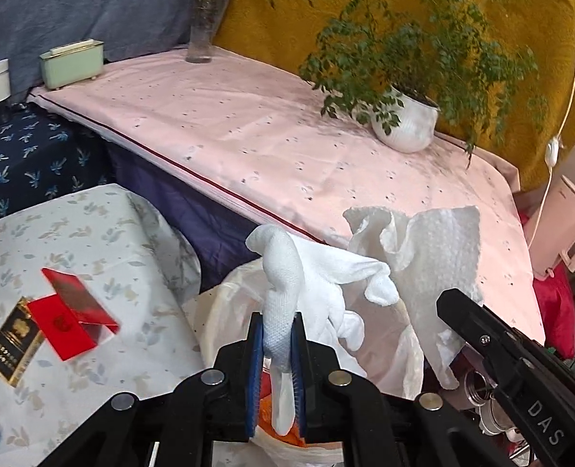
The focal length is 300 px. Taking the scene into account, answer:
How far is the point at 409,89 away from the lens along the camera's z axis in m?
0.63

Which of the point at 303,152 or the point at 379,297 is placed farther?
the point at 303,152

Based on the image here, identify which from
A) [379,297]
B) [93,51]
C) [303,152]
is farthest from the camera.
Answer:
[93,51]

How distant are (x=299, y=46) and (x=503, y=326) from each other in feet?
3.41

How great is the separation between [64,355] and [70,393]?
39 millimetres

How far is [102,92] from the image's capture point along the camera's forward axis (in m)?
0.59

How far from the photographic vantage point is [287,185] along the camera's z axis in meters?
0.42

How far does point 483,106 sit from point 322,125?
0.41 metres

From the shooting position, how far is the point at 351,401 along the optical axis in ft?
0.21

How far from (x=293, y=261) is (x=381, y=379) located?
27.2cm

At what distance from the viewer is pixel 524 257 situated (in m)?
0.48

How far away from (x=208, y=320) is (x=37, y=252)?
258 mm

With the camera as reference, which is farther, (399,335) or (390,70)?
(390,70)

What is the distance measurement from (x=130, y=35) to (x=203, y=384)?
3.884 feet

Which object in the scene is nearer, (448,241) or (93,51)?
(448,241)

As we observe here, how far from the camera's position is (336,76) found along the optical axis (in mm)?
594

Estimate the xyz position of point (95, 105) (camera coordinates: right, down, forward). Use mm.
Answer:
(-418, -287, 505)

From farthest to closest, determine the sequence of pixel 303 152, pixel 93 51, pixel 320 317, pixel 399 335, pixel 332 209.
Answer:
pixel 93 51 > pixel 303 152 > pixel 332 209 > pixel 399 335 > pixel 320 317

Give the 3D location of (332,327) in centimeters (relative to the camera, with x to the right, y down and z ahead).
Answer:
(2.3, 4.7, 14.2)

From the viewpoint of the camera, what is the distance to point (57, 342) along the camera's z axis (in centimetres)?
20.9

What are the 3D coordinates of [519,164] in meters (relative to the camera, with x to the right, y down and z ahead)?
(0.716, -0.218, 0.686)

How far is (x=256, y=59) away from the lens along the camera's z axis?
100.8 centimetres

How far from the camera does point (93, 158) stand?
663 millimetres
